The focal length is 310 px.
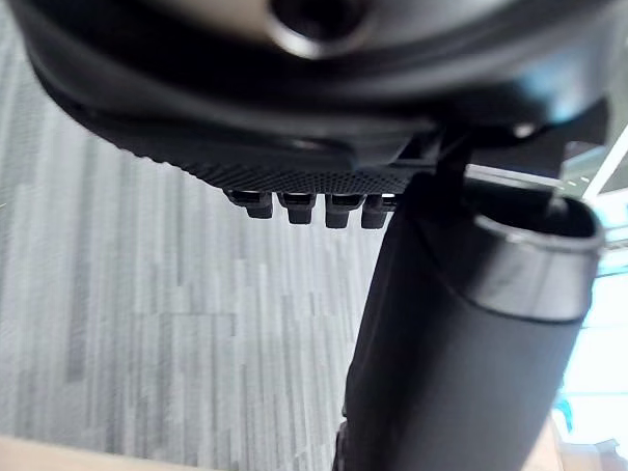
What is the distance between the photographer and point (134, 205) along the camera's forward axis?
0.741m

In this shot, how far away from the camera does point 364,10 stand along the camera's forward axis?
38 mm

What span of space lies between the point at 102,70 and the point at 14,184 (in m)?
0.800

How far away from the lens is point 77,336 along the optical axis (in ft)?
1.990

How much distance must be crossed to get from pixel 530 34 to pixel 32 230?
808 mm

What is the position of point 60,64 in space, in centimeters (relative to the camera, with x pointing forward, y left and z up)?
(4.6, 3.6, 2.4)

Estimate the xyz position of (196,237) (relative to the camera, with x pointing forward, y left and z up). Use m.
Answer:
(0.818, 0.304, -0.005)

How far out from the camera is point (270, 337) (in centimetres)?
88.6

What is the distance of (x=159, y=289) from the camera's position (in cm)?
72.5

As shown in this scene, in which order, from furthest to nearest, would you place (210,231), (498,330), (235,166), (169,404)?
(210,231) → (169,404) → (235,166) → (498,330)

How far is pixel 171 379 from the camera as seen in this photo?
0.689 metres

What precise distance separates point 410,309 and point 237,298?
847mm

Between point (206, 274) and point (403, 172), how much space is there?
811mm

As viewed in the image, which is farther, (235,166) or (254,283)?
(254,283)

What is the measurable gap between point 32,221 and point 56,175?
0.107 metres

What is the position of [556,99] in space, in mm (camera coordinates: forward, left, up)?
(43, -34, 19)

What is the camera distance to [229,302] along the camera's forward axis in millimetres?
830

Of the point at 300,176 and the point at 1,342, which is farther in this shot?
the point at 1,342

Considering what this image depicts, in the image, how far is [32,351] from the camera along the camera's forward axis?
22.00 inches

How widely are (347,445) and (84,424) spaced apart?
28.86 inches

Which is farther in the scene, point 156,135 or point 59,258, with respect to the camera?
point 59,258

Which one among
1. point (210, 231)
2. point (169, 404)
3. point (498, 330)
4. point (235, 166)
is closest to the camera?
point (498, 330)

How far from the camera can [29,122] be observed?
66.2 centimetres
